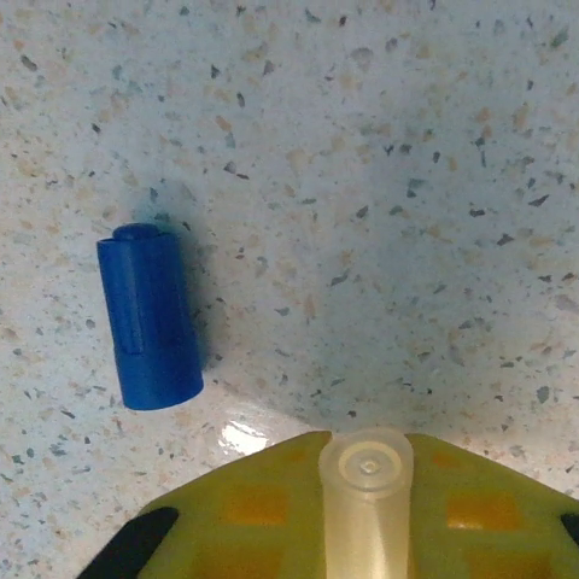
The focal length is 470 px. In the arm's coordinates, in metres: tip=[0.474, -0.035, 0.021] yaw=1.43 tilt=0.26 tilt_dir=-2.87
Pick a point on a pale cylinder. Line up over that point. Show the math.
Pale cylinder: pixel (367, 463)
Where the gripper would land: (367, 461)
Error right in the image ≈ 0.001 m
Error up in the image ≈ 0.006 m
Image right, in the arm's axes = (cos(yaw), sin(yaw)) = (cos(1.43), sin(1.43)) = (0.140, 0.990)
Image up, in the arm's axes = (-sin(yaw), cos(yaw)) = (-0.990, 0.140)
Move = error right × image right + error up × image up = 0.001 × (0.140, 0.990) + 0.006 × (-0.990, 0.140) = (-0.006, 0.002) m
Goal = tip + move = (0.474, -0.035) + (-0.006, 0.002) = (0.468, -0.033) m
Distance to move = √((-0.006)² + 0.002²) = 0.006 m
Already lined up (within 0.02 m)? 0.006 < 0.02, so yes
